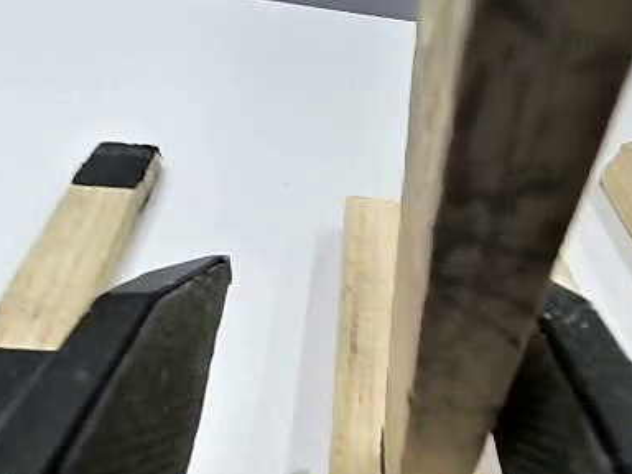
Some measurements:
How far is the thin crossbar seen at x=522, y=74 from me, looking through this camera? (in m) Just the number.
0.037
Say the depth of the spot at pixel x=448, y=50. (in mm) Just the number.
40
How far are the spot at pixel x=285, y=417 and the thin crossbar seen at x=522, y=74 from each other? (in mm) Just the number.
123
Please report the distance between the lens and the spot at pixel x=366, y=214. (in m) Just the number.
0.176
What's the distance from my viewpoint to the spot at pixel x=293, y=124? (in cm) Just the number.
26.1
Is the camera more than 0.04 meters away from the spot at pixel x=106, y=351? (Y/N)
Y
